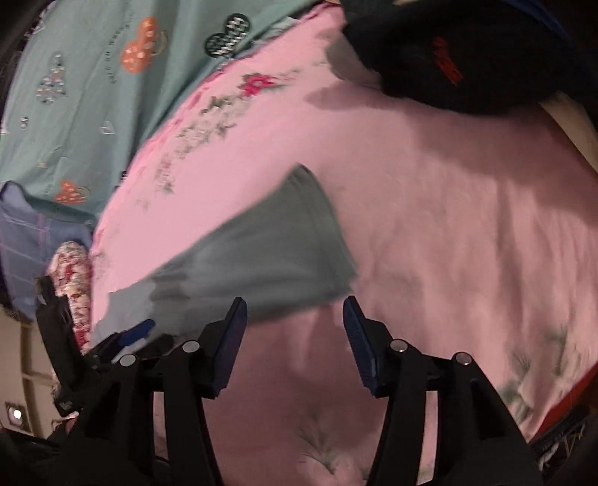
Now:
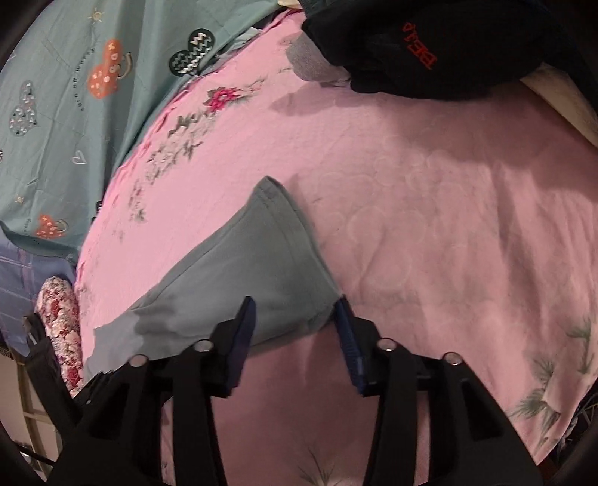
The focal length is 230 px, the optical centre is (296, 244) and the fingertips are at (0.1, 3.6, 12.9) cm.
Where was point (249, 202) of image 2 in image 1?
[279, 184]
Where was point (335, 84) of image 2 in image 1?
[366, 85]
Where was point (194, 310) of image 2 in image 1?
[217, 280]
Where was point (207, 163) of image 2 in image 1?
[241, 145]
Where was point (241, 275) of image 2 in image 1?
[266, 250]
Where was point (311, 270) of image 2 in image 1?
[334, 250]
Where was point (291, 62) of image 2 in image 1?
[328, 60]
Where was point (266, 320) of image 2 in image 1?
[286, 290]
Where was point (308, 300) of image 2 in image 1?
[330, 275]
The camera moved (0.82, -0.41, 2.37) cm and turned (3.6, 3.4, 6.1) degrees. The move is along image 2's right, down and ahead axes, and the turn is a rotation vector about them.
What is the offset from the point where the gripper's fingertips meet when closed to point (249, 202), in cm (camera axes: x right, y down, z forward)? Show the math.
Match in image 1: (279, 184)
Lens distortion: too large to triangulate
Depth ≈ 17.3 cm
Right of the camera ≈ -3.6 cm
Down from the camera ≈ -3.3 cm
From the fingertips = (right, down, depth) - fingertips = (-3.6, -3.3, 17.3) - (0.1, 3.6, 12.9) = (-3.7, -6.9, 4.4) cm
Between the fingers? no
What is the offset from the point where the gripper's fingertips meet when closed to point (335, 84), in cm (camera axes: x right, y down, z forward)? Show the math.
Match in image 1: (366, 85)
Lens distortion: too large to triangulate
Depth ≈ 22.2 cm
Right of the camera ≈ 4.6 cm
Down from the camera ≈ -19.0 cm
From the fingertips = (right, down, depth) - fingertips = (4.6, -19.0, 22.2) - (0.1, 3.6, 12.9) = (4.5, -22.6, 9.3) cm
Between the fingers? no
